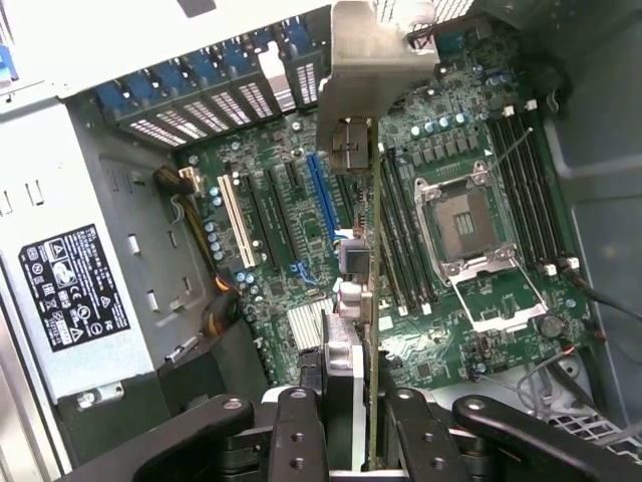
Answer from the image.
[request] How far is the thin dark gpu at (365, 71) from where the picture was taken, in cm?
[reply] 9.0
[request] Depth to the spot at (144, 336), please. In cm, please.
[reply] 23.2
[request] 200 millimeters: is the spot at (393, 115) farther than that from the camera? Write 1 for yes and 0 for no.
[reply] 1
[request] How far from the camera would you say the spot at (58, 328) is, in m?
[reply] 0.231
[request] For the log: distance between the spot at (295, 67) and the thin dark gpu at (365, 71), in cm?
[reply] 19.6
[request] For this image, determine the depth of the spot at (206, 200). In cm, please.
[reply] 36.9
